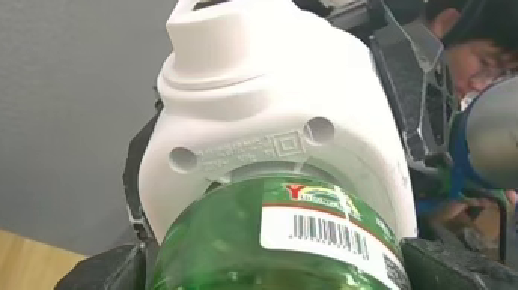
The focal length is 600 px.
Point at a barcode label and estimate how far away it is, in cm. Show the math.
Pixel: (288, 227)
Opposite edges: (262, 214), (406, 275)
Span in the image = sqrt((406 - 262)^2 + (275 - 214)^2) = 156 px
True span: about 2.4 cm
Distance from the camera = focal length * true span / span in the image = 600 * 2.4 / 156 = 9.2 cm
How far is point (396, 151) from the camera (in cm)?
11.2
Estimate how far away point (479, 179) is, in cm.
35.2
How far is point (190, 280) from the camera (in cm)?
8.4
